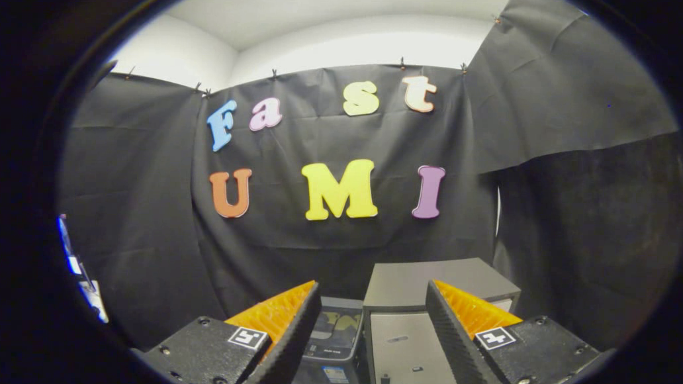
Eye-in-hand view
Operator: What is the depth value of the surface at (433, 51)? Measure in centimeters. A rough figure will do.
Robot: It's 97 centimeters away.
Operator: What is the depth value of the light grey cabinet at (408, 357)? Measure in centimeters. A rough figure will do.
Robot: It's 39 centimeters away.
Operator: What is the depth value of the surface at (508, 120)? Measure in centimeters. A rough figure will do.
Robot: It's 63 centimeters away.
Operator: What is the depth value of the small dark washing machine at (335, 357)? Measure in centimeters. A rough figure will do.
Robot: It's 46 centimeters away.
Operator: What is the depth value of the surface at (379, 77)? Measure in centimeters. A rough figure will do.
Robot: It's 103 centimeters away.
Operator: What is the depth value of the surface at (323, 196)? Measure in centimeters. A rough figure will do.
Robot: It's 106 centimeters away.
